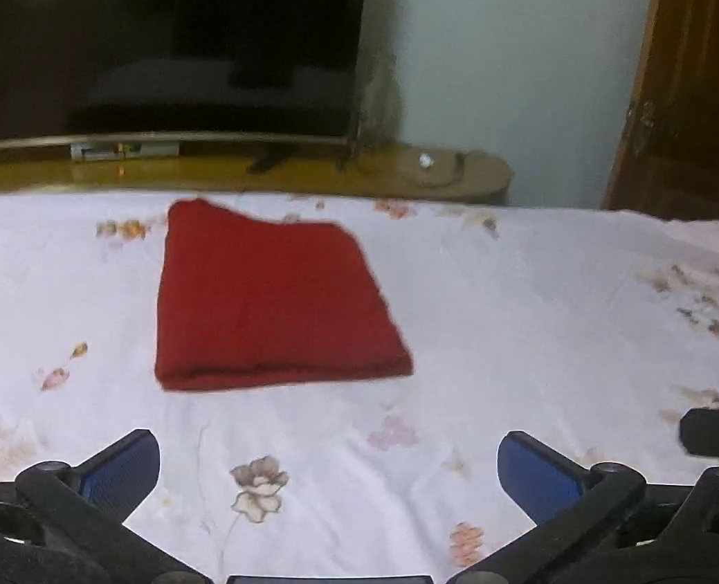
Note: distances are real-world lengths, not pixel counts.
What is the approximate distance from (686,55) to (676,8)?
0.159 metres

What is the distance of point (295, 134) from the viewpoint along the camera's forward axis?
45.83 inches

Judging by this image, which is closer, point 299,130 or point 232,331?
point 232,331

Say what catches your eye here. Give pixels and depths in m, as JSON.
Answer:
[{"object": "white floral bedsheet", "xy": [538, 317], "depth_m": 0.603}, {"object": "folded red knit garment", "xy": [272, 304], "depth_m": 0.484}]

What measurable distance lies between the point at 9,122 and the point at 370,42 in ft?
3.081

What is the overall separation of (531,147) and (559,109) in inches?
6.23

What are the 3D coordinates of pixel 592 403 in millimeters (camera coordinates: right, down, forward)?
(234, 108, 480)

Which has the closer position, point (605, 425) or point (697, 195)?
point (605, 425)

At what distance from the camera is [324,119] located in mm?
1160

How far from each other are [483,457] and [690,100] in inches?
63.63

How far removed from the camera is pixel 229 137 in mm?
1132

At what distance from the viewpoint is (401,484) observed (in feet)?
1.178

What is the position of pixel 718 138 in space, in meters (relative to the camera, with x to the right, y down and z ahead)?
(1.272, -0.546, 1.470)

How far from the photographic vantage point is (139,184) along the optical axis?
100.0 cm

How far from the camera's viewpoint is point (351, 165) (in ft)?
4.001

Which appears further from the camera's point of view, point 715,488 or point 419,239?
point 419,239

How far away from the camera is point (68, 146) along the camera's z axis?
1.068 meters

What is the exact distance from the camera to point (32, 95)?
944 mm
